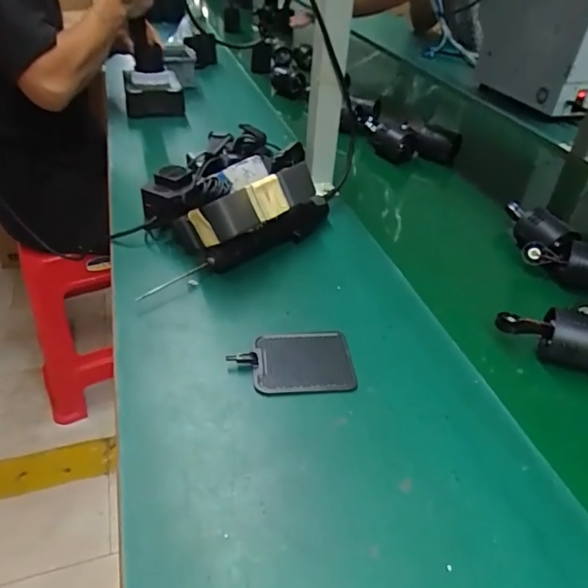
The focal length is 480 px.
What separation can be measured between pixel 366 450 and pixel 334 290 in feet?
0.747

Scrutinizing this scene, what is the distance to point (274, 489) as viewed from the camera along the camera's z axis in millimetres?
379

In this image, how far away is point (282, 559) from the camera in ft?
1.116

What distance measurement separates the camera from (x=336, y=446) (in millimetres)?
410

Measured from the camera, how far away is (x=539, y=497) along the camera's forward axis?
0.382 meters

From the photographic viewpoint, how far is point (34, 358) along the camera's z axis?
1.481 metres

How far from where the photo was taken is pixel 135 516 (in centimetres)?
35.3

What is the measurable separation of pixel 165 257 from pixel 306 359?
0.794 ft

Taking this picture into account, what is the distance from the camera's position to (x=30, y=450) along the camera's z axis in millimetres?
1281

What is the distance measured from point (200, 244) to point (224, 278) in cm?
5.2

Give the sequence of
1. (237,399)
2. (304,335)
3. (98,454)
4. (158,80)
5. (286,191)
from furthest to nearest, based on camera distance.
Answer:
1. (98,454)
2. (158,80)
3. (286,191)
4. (304,335)
5. (237,399)

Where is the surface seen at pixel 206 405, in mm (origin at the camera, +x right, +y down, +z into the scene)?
(-79, 101, 437)

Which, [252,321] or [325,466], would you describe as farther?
[252,321]

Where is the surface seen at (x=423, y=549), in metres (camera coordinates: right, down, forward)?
(0.093, 0.185, 0.349)

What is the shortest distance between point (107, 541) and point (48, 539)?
128mm

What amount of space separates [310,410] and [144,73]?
0.981 m

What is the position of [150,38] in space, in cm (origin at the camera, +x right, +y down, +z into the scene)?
(-32.3, -57.4, 108.1)

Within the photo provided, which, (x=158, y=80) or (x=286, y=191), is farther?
(x=158, y=80)

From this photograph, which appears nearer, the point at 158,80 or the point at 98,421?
the point at 158,80

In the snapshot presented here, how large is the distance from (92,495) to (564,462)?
994 mm

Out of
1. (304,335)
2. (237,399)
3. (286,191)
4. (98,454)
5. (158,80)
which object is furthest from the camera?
(98,454)

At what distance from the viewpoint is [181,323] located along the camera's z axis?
1.725 feet

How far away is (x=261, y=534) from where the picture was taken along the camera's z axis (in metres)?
0.352
